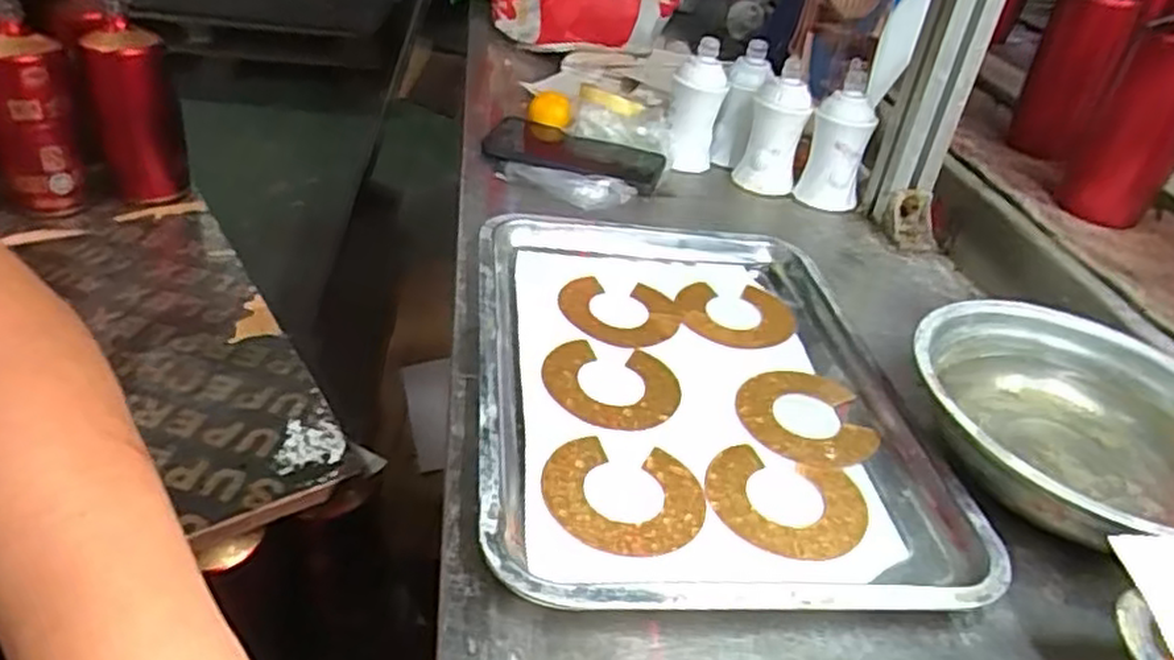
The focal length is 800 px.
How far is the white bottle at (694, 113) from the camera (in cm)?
76.8
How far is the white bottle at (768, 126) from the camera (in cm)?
76.6
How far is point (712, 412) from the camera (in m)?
0.47
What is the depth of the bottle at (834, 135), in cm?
74.8
